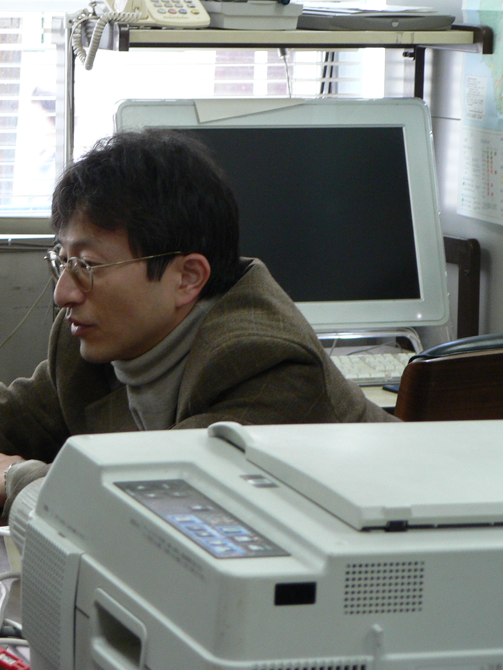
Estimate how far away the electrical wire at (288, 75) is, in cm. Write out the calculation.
Edges: (282, 47), (291, 96)
Physical span ≈ 9.4 cm
Span in pixels = √((291 - 282)² + (96 - 47)²) = 50 px
Focal length ≈ 3200 px
Depth = focal length · physical span / span in pixels = 3200 · 9.4 / 50 = 601.6 cm
